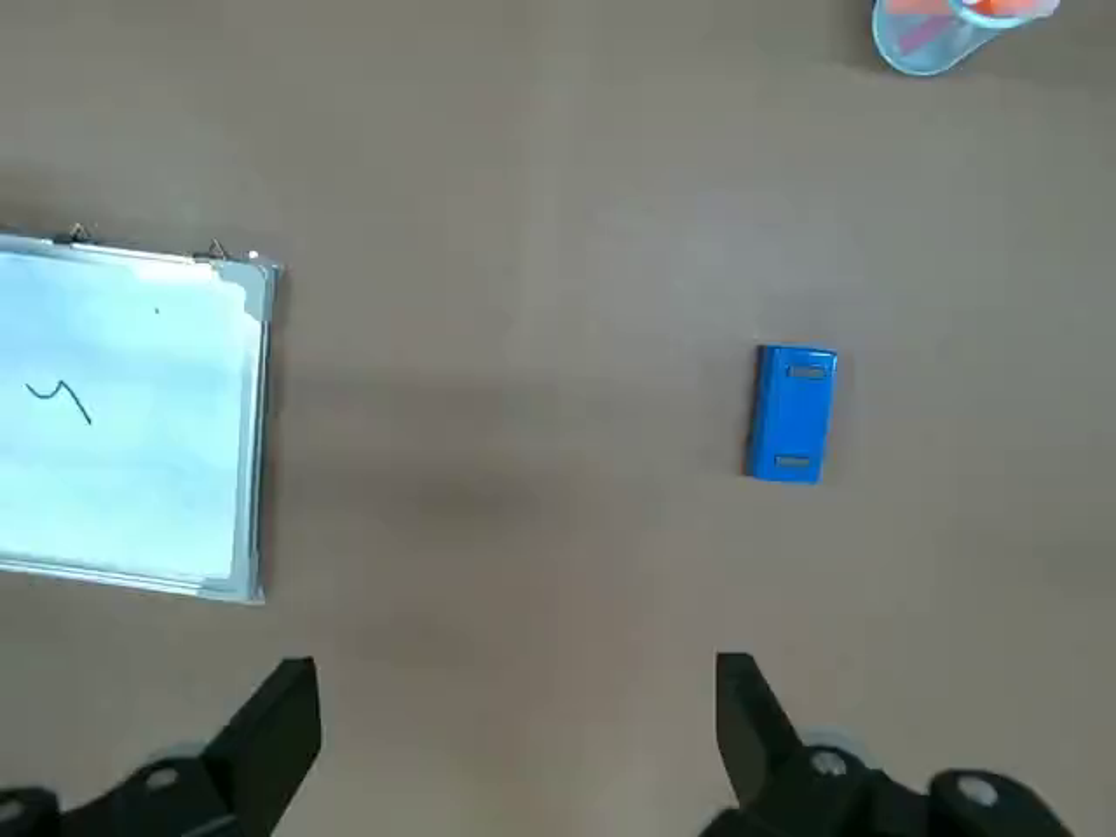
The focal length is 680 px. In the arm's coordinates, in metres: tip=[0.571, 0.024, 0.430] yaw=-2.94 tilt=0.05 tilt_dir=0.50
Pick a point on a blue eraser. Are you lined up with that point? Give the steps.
Blue eraser: pixel (796, 374)
Going straight down, the gripper lands at: (573, 421)
Gap right in the picture ≈ 0.176 m
Gap up in the picture ≈ 0.041 m
Picture right, in the arm's axes = (cos(yaw), sin(yaw)) = (cos(-2.94), sin(-2.94)) = (-0.980, -0.200)
Picture up, in the arm's axes = (-sin(yaw), cos(yaw)) = (0.200, -0.980)
Move = gap right × picture right + gap up × picture up = 0.176 × (-0.980, -0.200) + 0.041 × (0.200, -0.980) = (-0.164, -0.075) m
Target = tip + move = (0.571, 0.024) + (-0.164, -0.075) = (0.407, -0.051) m
Length of the move = √((-0.164)² + (-0.075)²) = 0.180 m
Lined up (within 0.02 m)? 0.180 ≥ 0.02, so no
